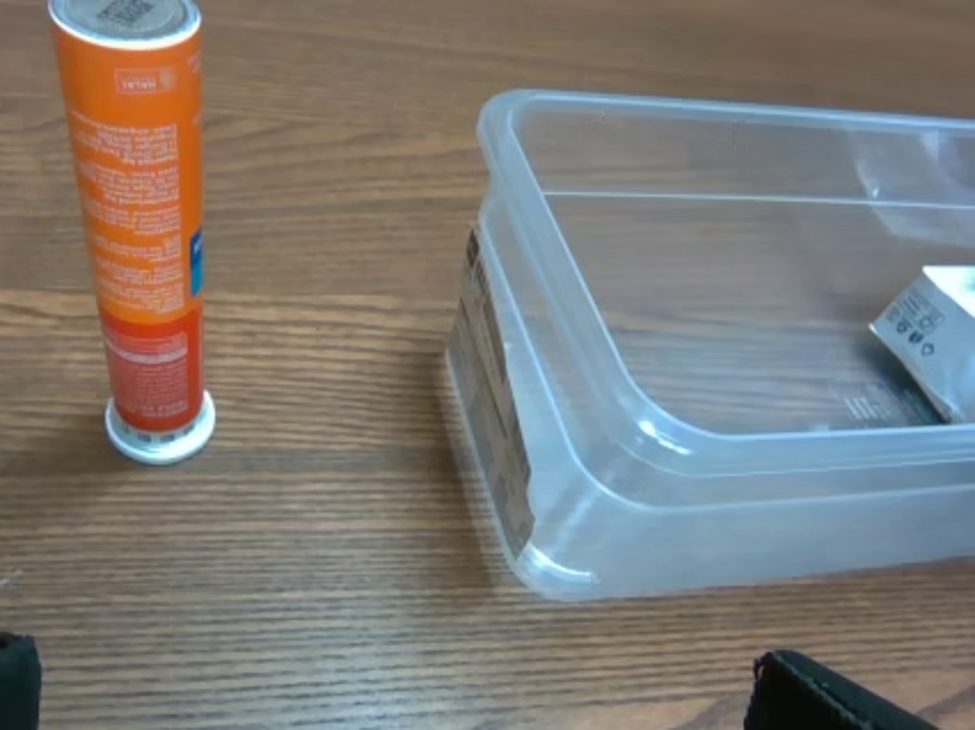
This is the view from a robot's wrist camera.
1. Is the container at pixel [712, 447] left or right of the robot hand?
Right.
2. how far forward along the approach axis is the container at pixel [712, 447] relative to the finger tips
Roughly 6.7 cm.
